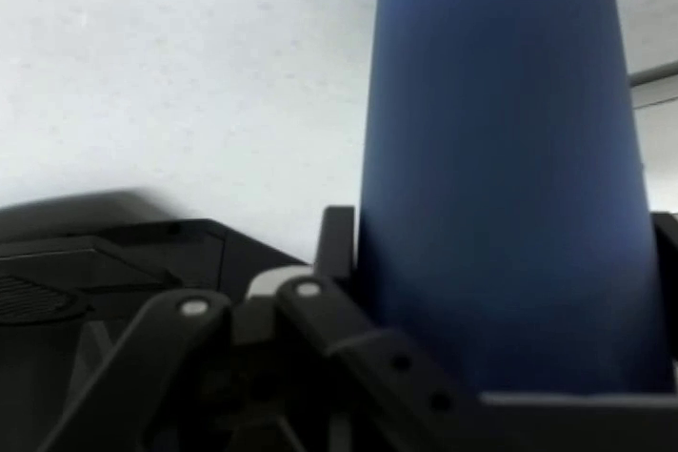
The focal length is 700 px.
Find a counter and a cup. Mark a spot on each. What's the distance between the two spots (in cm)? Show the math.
Counter: pixel (188, 40), depth ≈ 24.4 cm
Cup: pixel (495, 87), depth ≈ 13.5 cm
Gap in the image plane ≈ 9.3 cm
Depth gap = 24.4 - 13.5 = 10.9 cm
Straight-line distance = √(gap in the image plane² + depth gap²) = √(9.3² + 10.9²) = 14.3 cm
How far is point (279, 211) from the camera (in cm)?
38.1
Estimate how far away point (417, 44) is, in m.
0.148
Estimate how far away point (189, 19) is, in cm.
23.4
